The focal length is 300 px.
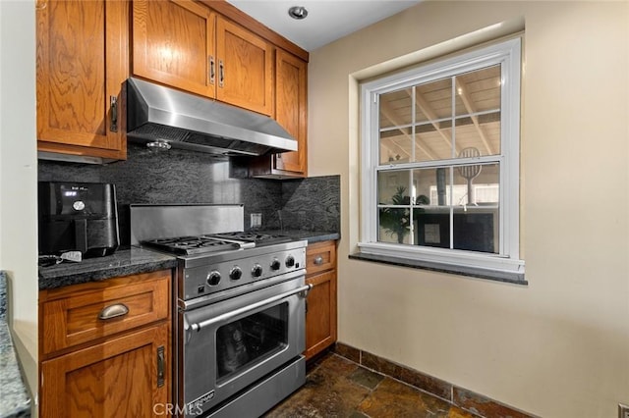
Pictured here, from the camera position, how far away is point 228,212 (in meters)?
2.25

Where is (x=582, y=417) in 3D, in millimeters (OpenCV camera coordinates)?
(1239, 966, 1375)

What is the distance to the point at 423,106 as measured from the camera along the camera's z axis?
6.72ft

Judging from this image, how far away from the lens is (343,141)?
228 centimetres

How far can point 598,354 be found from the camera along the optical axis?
4.39 ft

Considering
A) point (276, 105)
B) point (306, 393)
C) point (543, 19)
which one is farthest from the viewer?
point (276, 105)

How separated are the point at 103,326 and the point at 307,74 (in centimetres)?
220

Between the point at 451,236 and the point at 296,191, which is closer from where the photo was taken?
the point at 451,236

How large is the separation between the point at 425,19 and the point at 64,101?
1.98 meters

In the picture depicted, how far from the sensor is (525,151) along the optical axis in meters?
1.53

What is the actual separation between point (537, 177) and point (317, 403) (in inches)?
67.9

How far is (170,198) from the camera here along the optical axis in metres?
1.94

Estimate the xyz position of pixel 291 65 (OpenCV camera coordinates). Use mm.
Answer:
(-181, -1127, 2326)

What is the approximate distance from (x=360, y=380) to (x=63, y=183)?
1.99 metres

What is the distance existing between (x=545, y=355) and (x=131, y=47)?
2.55 metres

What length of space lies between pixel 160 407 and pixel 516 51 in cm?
252

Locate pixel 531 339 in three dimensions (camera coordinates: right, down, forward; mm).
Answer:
(1102, 667, 1511)

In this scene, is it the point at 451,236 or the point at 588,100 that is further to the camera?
the point at 451,236

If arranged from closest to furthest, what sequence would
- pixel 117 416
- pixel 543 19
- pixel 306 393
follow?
pixel 117 416 < pixel 543 19 < pixel 306 393

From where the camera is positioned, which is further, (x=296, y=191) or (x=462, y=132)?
(x=296, y=191)

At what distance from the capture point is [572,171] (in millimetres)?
1398

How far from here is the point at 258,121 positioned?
6.31 feet

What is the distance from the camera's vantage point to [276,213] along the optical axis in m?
2.65
